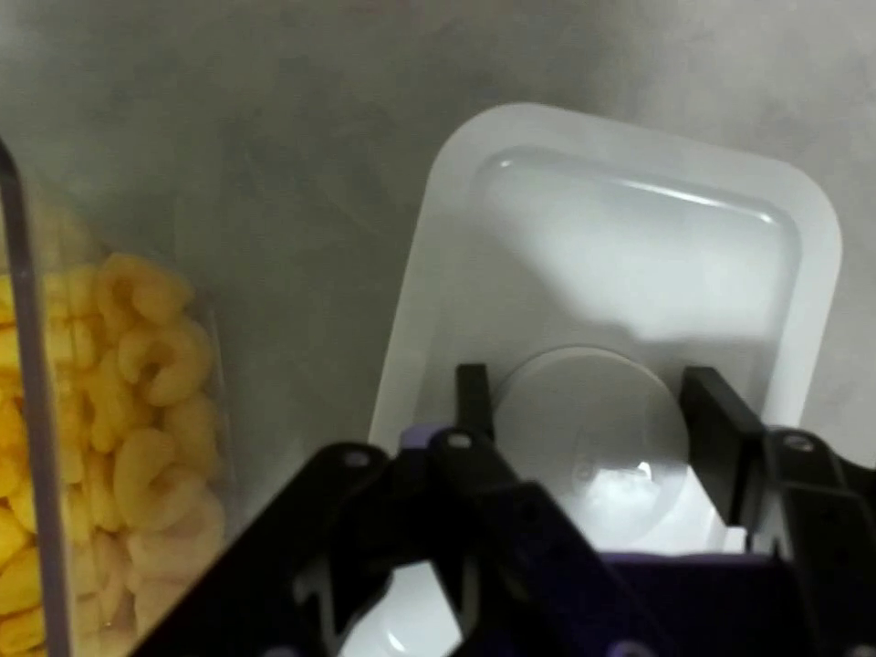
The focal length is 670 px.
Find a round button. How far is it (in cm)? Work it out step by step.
Location: (587, 438)
Opposite edges: (524, 364), (674, 508)
Apparent size = √((674 − 524)² + (508 − 364)²) = 208 px
True size ≈ 5.3 cm
Depth = focal length × true size / apparent size = 670 × 5.3 / 208 = 17.1 cm
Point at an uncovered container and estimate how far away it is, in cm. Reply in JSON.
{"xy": [34, 365], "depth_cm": 16.3}
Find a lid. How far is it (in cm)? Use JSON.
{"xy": [651, 246], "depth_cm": 17.2}
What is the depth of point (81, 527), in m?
0.214
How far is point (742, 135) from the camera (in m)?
0.302
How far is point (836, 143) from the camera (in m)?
0.306
